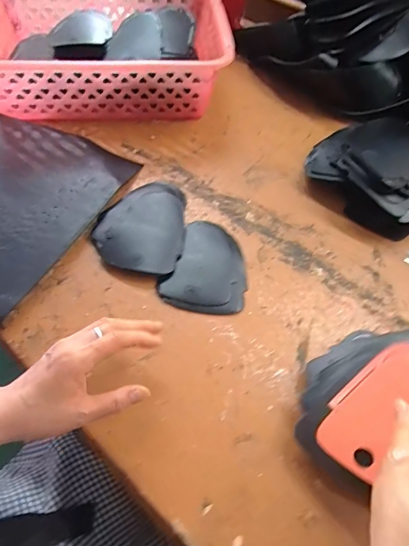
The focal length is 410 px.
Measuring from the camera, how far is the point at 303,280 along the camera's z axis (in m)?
0.534

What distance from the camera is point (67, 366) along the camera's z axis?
35.2cm

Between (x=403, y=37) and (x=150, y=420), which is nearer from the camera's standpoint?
(x=150, y=420)

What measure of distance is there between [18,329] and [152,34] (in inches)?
20.23

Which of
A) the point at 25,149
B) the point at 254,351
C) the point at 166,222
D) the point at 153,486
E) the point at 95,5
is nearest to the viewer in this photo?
the point at 153,486

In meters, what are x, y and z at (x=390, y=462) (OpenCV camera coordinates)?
(0.137, 0.139, 0.302)

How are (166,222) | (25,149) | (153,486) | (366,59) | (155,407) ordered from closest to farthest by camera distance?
(153,486) < (155,407) < (166,222) < (25,149) < (366,59)

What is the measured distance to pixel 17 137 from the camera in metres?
0.641

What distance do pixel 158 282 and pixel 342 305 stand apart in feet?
0.761

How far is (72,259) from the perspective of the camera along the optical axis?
0.533 metres

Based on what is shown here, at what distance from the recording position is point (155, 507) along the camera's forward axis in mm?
379

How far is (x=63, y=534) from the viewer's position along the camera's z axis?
0.428 meters

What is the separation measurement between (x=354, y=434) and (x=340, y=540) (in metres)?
0.091

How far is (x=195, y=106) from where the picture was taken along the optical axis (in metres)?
0.695

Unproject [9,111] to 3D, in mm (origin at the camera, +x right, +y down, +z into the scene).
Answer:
(-321, -265, 677)

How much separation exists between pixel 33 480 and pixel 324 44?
80.1 centimetres

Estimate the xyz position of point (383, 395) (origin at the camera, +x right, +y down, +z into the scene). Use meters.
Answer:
(0.168, 0.115, 0.388)

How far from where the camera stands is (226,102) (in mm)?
751

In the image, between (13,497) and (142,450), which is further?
(13,497)

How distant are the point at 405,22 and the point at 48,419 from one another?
802mm

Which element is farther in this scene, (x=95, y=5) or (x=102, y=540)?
(x=95, y=5)

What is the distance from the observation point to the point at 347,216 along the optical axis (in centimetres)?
60.5

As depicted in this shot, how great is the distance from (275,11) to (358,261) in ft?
2.555
